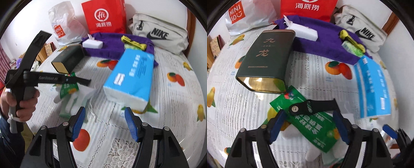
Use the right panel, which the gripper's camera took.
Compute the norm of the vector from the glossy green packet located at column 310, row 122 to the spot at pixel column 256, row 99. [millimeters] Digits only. 108
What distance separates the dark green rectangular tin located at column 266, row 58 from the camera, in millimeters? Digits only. 91
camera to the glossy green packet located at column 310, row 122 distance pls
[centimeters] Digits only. 11.3
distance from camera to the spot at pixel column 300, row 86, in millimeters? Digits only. 154
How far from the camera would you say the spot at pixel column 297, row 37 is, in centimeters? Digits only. 15.1
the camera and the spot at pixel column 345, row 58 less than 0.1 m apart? nope
